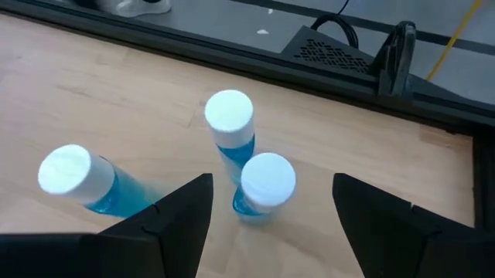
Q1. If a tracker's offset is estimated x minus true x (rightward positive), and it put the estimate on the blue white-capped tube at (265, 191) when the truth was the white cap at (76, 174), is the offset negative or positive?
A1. Positive.

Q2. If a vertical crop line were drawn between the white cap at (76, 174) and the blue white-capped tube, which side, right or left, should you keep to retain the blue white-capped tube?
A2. Right.

